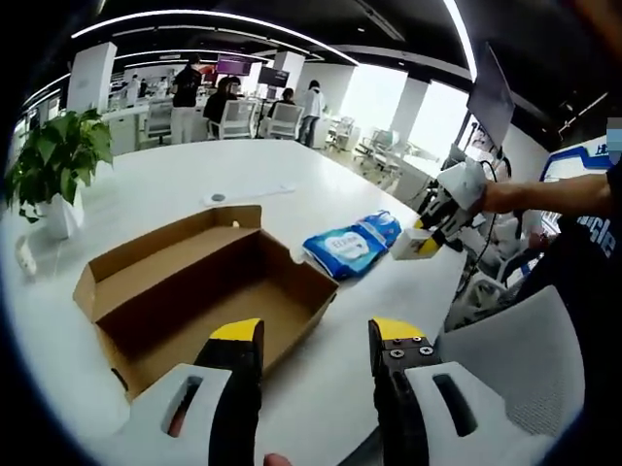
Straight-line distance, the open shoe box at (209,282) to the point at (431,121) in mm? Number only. 5187
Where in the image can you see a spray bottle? no spray bottle visible
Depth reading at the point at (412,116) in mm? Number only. 3999
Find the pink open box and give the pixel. pink open box not found
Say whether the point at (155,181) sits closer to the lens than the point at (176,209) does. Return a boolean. false
